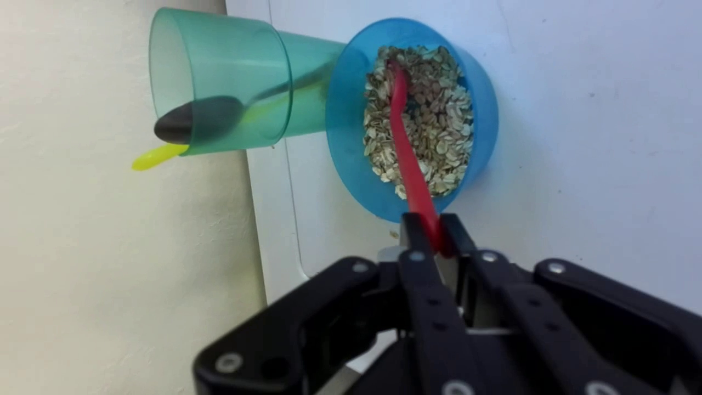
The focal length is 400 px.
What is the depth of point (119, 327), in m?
0.47
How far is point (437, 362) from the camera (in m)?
0.07
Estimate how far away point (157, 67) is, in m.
0.25
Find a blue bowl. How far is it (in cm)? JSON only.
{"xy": [396, 32], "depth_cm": 24.3}
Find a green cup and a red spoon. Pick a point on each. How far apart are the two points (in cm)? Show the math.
Green cup: at (220, 55), depth ≈ 21.0 cm
Red spoon: at (420, 202), depth ≈ 17.5 cm
Gap across the image ≈ 12.4 cm
Depth gap = 21.0 - 17.5 = 3.5 cm
Distance = sqrt(gap across the image^2 + depth gap^2) = sqrt(12.4^2 + 3.5^2) = 12.9 cm
